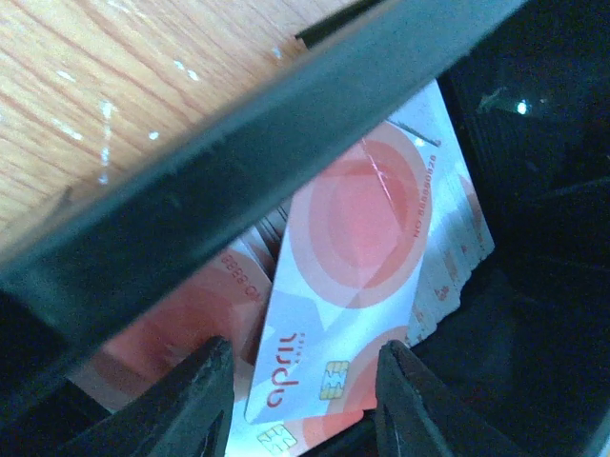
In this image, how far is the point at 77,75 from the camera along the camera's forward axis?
0.292 ft

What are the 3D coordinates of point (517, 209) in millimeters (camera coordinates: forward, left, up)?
(151, -87, 7)

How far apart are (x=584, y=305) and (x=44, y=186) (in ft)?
0.545

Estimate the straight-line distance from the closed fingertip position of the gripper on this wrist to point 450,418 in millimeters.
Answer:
44

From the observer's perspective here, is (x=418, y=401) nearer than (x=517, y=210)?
Yes

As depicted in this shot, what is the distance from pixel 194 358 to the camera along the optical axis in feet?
0.249

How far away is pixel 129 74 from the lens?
0.095m

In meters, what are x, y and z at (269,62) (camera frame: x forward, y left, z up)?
(0.113, 0.011, 0.050)

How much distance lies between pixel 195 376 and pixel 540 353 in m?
0.113

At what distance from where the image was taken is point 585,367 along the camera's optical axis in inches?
4.34

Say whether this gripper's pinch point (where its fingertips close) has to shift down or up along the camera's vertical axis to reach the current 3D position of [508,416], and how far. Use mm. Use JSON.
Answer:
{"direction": "down", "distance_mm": 25}

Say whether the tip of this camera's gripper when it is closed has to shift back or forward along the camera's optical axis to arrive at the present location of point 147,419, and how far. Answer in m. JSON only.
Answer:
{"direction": "back", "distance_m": 0.041}

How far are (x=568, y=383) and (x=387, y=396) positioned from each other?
6.7 cm

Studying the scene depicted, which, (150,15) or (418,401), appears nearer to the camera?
(418,401)

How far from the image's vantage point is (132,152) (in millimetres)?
98

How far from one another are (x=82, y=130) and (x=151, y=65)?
24 mm

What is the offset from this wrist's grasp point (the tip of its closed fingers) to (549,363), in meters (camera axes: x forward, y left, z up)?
(0.022, -0.077, -0.011)

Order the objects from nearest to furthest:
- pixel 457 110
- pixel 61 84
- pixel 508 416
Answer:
1. pixel 61 84
2. pixel 508 416
3. pixel 457 110

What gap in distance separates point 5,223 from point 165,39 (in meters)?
0.060

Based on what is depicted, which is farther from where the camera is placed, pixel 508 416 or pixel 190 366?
pixel 508 416

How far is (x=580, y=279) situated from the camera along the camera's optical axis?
0.438 feet

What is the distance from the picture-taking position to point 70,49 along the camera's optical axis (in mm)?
88

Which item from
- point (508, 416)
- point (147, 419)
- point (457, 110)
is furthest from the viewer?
point (457, 110)

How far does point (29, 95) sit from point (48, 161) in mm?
15

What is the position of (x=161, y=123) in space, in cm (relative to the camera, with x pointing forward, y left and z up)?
(10.0, 3.9, 2.8)

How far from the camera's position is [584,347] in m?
0.115

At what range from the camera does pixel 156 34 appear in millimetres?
97
